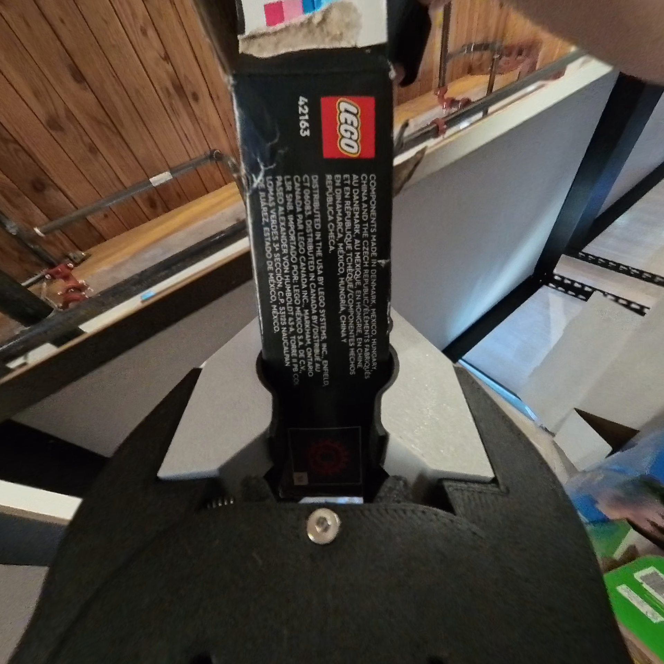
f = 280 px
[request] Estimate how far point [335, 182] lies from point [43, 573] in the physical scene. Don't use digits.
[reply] sixty-three centimetres
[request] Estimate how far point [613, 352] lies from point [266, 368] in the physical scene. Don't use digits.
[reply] sixty-eight centimetres
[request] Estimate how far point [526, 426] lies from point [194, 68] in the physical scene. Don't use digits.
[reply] two hundred nine centimetres
